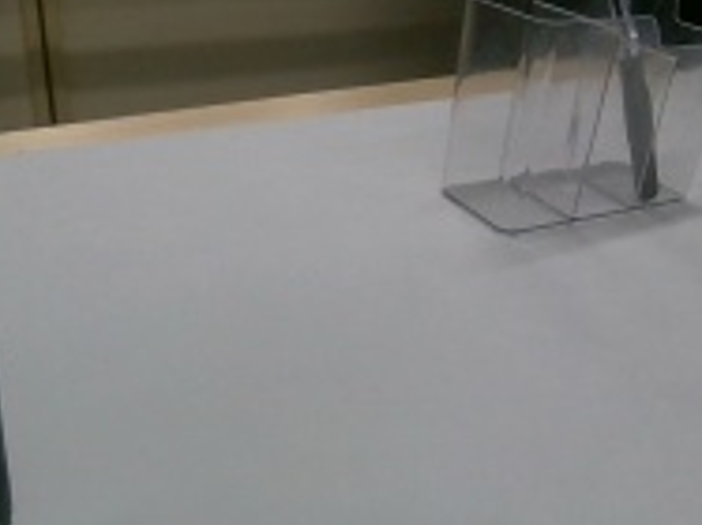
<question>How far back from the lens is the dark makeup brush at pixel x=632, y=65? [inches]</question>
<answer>Around 15.0 inches</answer>
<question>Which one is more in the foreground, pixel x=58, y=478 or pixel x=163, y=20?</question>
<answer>Pixel x=58, y=478</answer>
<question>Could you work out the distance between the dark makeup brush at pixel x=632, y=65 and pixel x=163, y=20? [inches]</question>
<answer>Around 52.8 inches</answer>
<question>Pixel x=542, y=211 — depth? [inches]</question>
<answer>Around 15.7 inches</answer>
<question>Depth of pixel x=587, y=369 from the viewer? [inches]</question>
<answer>Around 12.0 inches</answer>
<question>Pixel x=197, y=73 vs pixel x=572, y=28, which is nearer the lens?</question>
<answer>Pixel x=572, y=28</answer>
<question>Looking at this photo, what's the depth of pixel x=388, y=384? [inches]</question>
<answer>Around 11.3 inches</answer>
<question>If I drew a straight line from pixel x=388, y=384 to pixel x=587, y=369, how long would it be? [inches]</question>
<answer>Around 3.0 inches</answer>
